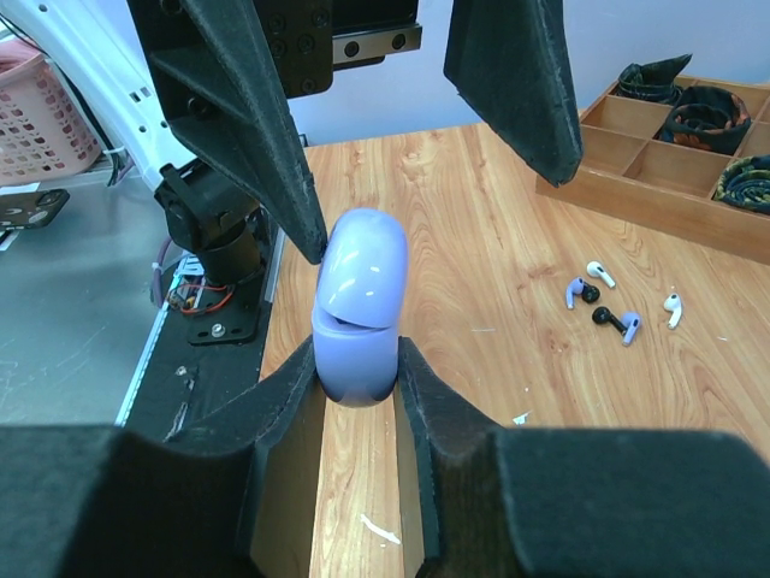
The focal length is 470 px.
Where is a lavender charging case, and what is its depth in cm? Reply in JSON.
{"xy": [359, 307], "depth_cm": 10.2}
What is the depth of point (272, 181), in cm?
12.0
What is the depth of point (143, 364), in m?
0.462
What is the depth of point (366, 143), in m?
0.704
